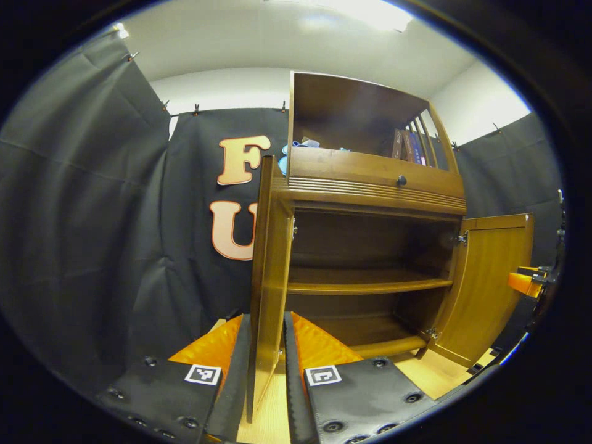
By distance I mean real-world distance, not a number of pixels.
spatial distance the spot at x=301, y=200 to the spot at x=193, y=103: 1.268 m
spatial distance the spot at x=417, y=162 to the spot at x=210, y=91: 1.398 m
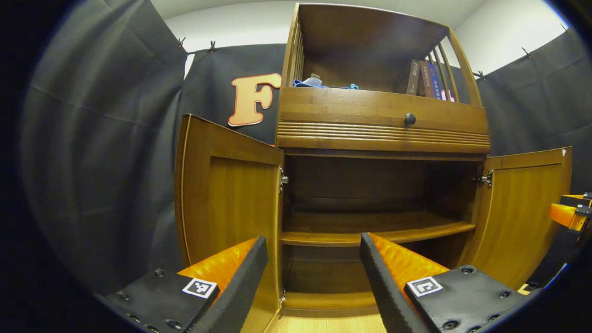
spatial distance the spot at x=385, y=32 to the spot at x=434, y=86: 0.320 m
spatial distance the spot at x=328, y=220 to the spot at x=192, y=106: 0.945 m
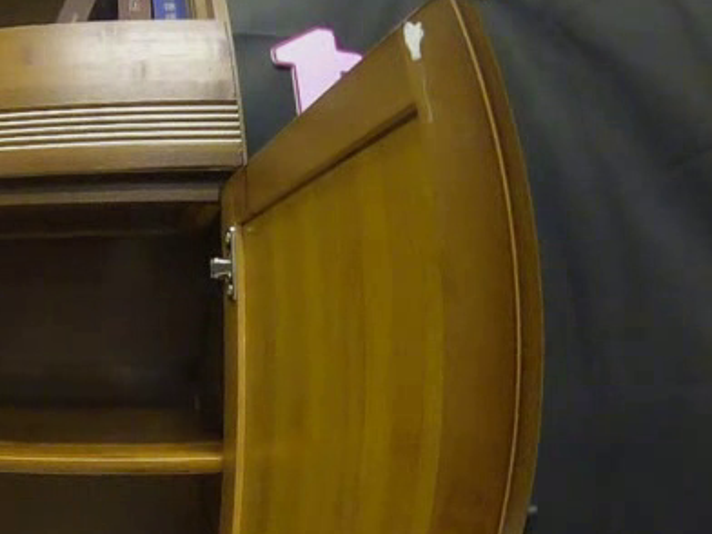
spatial distance the spot at x=320, y=6 to the spot at x=55, y=349: 1.011 m
spatial distance the spot at x=180, y=258 to the spot at x=336, y=88: 0.599 m
